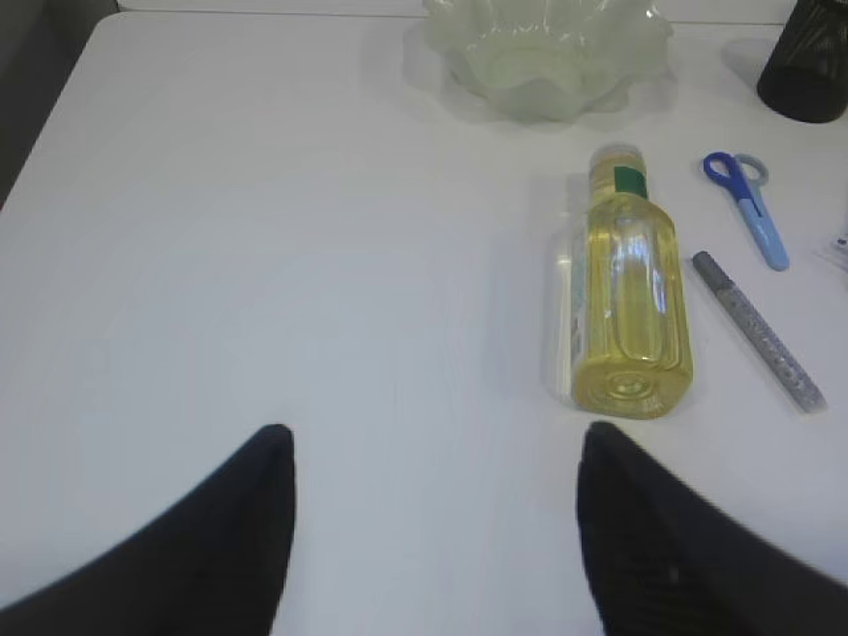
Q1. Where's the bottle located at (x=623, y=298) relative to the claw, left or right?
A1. Right

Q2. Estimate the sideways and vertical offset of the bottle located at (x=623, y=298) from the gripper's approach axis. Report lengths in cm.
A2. 11.1 centimeters to the right, then 6.4 centimeters down

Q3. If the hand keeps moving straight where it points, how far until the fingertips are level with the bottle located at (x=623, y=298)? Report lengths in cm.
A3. About 25.1 centimeters

